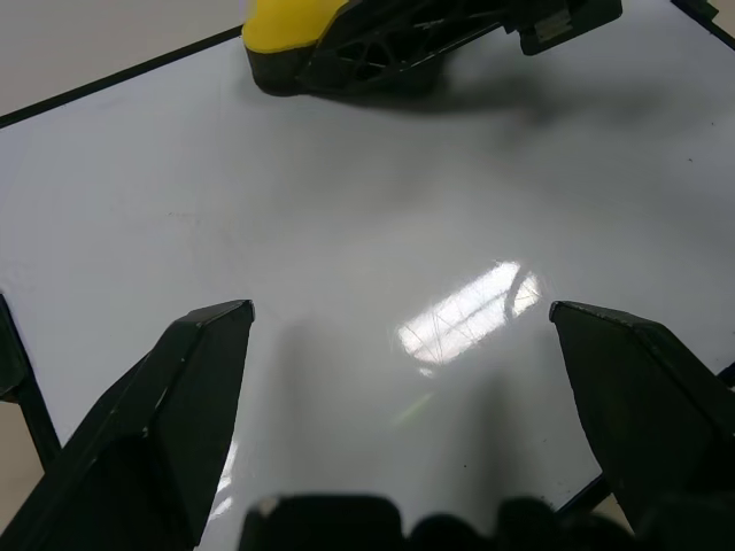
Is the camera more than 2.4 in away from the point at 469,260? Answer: Yes
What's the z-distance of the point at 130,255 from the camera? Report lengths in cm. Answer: 14.4 cm
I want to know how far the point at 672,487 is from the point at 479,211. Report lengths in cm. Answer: 10.3 cm
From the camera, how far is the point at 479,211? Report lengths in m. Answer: 0.153 m
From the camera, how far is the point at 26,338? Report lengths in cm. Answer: 12.8 cm
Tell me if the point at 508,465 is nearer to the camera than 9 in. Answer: Yes
